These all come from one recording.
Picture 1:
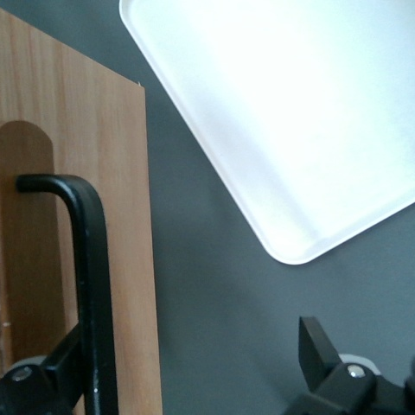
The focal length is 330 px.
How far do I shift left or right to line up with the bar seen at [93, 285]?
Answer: 3.5 cm left
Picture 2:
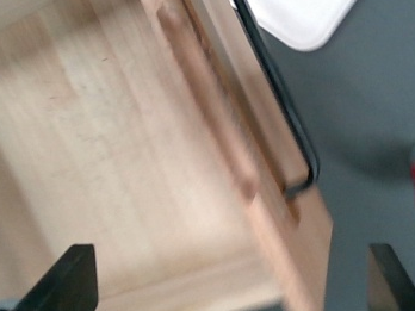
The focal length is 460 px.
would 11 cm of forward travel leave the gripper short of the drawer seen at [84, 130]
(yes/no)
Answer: yes
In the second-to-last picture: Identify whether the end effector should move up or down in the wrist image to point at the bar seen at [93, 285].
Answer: up
